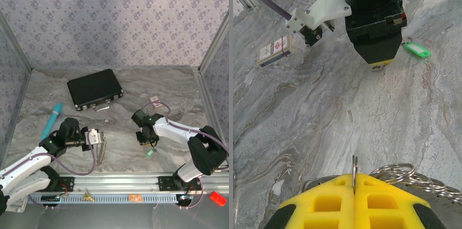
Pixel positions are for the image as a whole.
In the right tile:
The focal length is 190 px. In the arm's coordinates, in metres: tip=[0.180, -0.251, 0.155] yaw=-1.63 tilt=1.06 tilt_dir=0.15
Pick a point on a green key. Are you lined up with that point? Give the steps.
Green key: pixel (416, 49)
Spot straight below the gripper: (398, 212)
Error right in the picture ≈ 0.061 m
Error up in the picture ≈ 0.229 m
Picture right, in the arm's axes = (cos(yaw), sin(yaw)) = (cos(-1.63), sin(-1.63)) = (-0.059, -0.998)
Picture up, in the arm's axes = (-sin(yaw), cos(yaw)) = (0.998, -0.059)
Move = error right · picture right + error up · picture up = 0.061 · (-0.059, -0.998) + 0.229 · (0.998, -0.059) = (0.225, -0.074) m
Target = tip + move = (0.180, -0.251) + (0.225, -0.074) = (0.405, -0.325) m
Distance to move = √(0.225² + (-0.074)²) = 0.237 m
Lined up (within 0.02 m)? 0.237 ≥ 0.02, so no
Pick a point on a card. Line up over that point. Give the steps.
Card: pixel (274, 48)
Spot straight below the gripper: (398, 212)
Error right in the picture ≈ -0.231 m
Error up in the picture ≈ 0.338 m
Picture right, in the arm's axes = (cos(yaw), sin(yaw)) = (cos(-1.63), sin(-1.63)) = (-0.059, -0.998)
Picture up, in the arm's axes = (-sin(yaw), cos(yaw)) = (0.998, -0.059)
Move = error right · picture right + error up · picture up = -0.231 · (-0.059, -0.998) + 0.338 · (0.998, -0.059) = (0.351, 0.211) m
Target = tip + move = (0.180, -0.251) + (0.351, 0.211) = (0.531, -0.040) m
Distance to move = √(0.351² + 0.211²) = 0.410 m
Lined up to begin with (within 0.02 m)? 0.410 ≥ 0.02, so no
